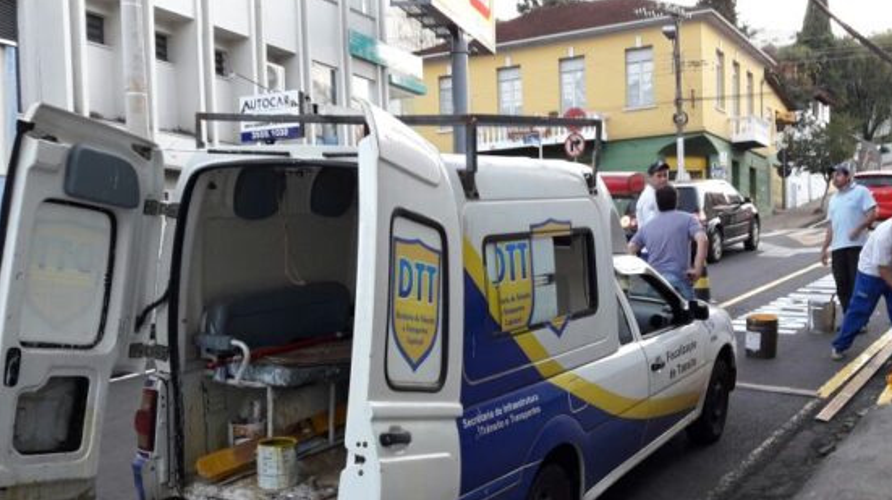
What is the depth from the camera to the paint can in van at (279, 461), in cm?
496.9
